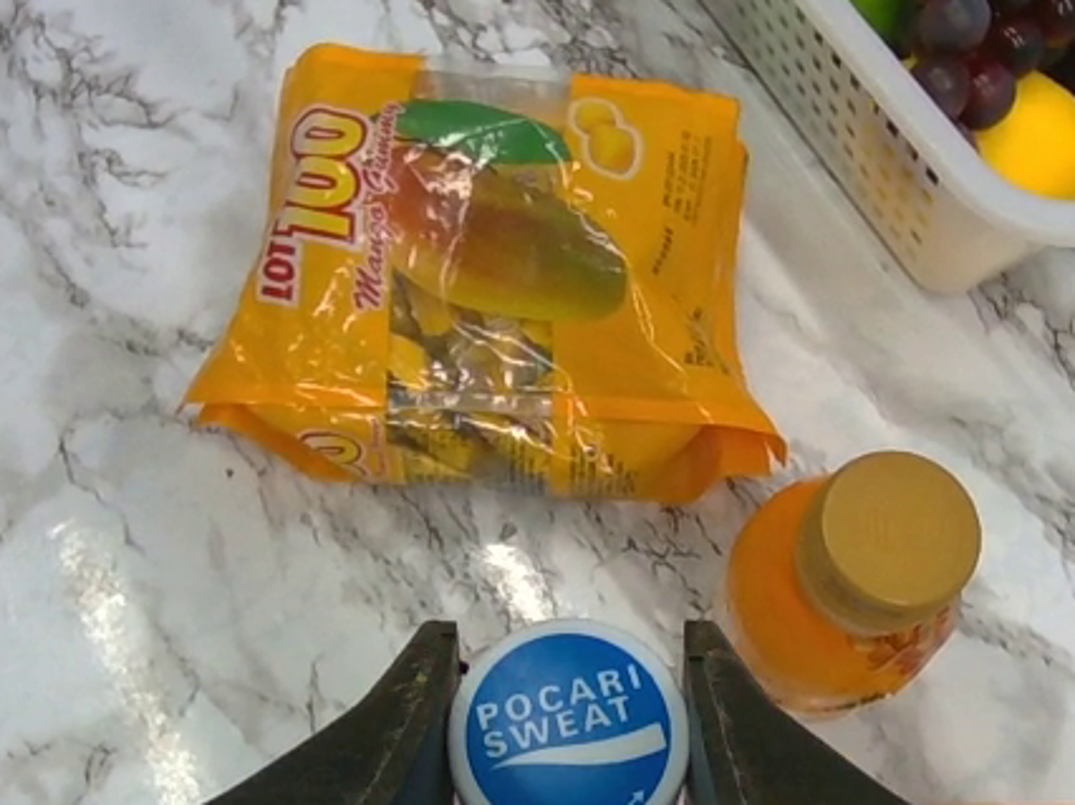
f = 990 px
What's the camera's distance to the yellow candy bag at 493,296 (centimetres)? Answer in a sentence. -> Measured from the camera, the yellow candy bag at 493,296 is 30.4 centimetres away.
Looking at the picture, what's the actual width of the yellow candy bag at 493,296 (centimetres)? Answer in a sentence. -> In reality, the yellow candy bag at 493,296 is 15.4 centimetres wide.
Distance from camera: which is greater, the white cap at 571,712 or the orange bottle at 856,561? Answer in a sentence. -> For the white cap at 571,712 versus the orange bottle at 856,561, the deeper object is the orange bottle.
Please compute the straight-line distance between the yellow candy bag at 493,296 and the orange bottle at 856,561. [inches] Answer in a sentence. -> The estimated distance from the orange bottle at 856,561 to the yellow candy bag at 493,296 is 5.7 inches.
